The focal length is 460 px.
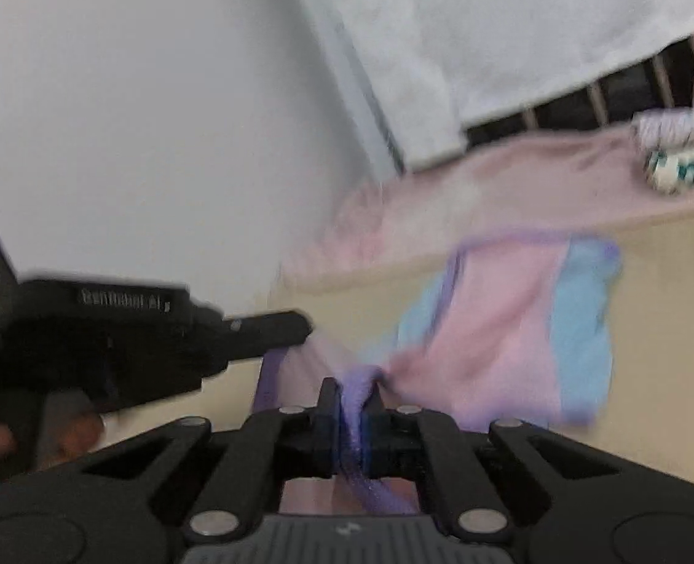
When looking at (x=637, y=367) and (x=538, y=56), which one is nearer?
(x=637, y=367)

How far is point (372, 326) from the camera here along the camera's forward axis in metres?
0.476

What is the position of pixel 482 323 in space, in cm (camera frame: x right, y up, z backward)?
(11.8, -3.6, -38.8)

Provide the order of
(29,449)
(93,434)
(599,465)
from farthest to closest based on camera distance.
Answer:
(93,434) > (29,449) > (599,465)

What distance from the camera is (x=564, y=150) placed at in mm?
662

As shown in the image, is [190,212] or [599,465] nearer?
[599,465]

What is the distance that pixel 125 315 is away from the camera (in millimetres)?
198

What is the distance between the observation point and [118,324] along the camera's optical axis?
0.643 feet

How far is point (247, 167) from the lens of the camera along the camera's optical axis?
2.425ft

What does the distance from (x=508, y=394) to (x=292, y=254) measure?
567 mm

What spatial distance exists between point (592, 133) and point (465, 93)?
240 millimetres

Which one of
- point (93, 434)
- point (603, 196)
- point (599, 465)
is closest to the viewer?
point (599, 465)

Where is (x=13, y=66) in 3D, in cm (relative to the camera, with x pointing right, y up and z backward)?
(-41.9, 26.8, -41.6)

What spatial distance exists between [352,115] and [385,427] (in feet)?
3.249

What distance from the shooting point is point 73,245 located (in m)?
0.488

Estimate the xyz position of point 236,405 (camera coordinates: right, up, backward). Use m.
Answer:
(-0.108, -0.120, -0.428)

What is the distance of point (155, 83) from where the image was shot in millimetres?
601

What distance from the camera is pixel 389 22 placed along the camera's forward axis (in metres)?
0.688

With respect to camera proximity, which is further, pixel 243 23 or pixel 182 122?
pixel 243 23

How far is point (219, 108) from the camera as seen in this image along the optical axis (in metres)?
0.701

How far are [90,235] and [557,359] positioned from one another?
0.526 metres

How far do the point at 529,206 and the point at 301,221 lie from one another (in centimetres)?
42.4

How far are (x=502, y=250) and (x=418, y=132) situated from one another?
0.347 metres
